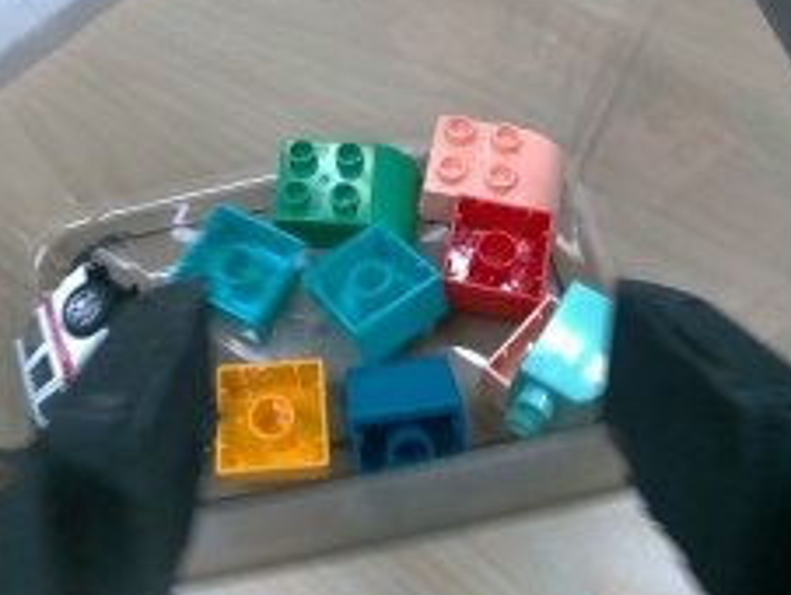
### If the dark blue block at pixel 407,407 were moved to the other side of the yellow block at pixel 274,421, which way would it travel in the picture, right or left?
left

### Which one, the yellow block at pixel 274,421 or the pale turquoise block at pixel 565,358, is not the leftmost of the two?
the pale turquoise block

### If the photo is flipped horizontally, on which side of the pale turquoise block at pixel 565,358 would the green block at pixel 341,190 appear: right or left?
right

